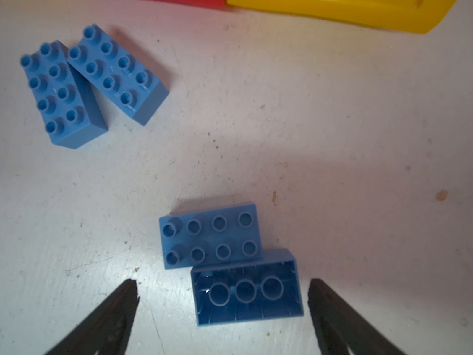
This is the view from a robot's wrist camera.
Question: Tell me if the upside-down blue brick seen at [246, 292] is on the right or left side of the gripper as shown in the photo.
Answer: Right

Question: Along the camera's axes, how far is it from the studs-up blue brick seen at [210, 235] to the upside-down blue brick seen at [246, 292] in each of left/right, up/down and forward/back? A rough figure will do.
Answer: Right 0.02 metres / down 0.03 metres / back 0.00 metres

